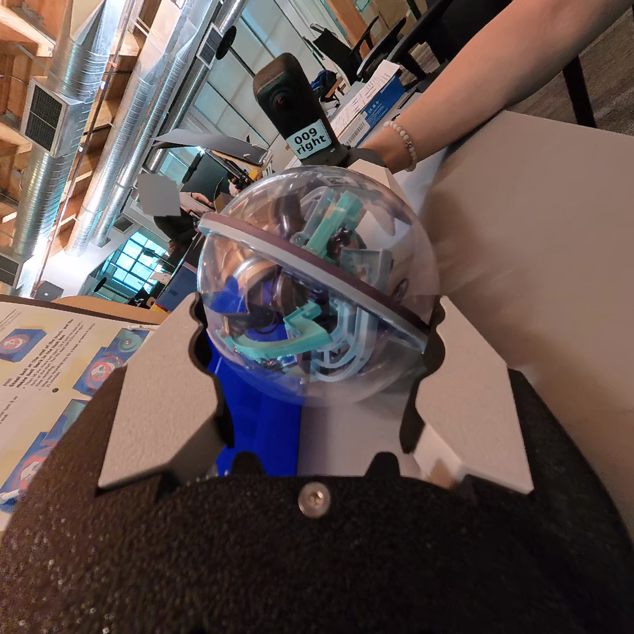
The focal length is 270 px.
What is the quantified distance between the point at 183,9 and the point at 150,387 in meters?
6.489

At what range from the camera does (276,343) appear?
124 millimetres

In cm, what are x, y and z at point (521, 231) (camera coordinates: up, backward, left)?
(6.3, -19.6, -15.1)

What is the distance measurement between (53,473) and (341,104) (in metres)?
1.776

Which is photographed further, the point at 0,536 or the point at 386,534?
the point at 0,536

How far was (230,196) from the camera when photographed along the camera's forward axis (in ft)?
14.416

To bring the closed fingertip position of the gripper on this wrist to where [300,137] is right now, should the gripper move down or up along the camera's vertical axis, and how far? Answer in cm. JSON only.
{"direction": "up", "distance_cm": 16.5}

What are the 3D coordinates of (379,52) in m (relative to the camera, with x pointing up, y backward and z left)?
(1.118, -1.127, -0.266)

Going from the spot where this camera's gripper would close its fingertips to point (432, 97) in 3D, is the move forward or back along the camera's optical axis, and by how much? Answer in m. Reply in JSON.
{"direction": "forward", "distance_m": 0.147}

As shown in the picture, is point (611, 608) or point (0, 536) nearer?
point (611, 608)

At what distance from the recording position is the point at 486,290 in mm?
192

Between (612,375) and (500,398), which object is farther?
(612,375)

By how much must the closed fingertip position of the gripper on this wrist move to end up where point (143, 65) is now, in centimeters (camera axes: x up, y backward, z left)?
(416.7, -427.1, 288.6)

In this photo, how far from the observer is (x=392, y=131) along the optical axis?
311 millimetres

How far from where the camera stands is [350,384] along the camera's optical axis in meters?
0.134

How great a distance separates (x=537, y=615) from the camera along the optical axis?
0.124ft

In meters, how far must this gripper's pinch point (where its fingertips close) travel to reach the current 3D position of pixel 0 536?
0.388

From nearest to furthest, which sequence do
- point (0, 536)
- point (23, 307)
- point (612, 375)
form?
point (612, 375), point (0, 536), point (23, 307)

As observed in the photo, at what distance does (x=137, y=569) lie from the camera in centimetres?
4.2

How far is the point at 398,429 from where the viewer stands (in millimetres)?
186

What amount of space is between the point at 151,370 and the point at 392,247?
11.2 centimetres

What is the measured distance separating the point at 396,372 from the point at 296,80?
9.78 inches

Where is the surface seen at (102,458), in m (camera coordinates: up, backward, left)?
(-0.032, -0.060, 0.048)

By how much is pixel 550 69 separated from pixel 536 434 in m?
0.399

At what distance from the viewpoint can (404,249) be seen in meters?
0.131

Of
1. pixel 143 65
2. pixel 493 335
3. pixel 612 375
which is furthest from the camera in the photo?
pixel 143 65

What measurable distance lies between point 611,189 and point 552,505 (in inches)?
8.31
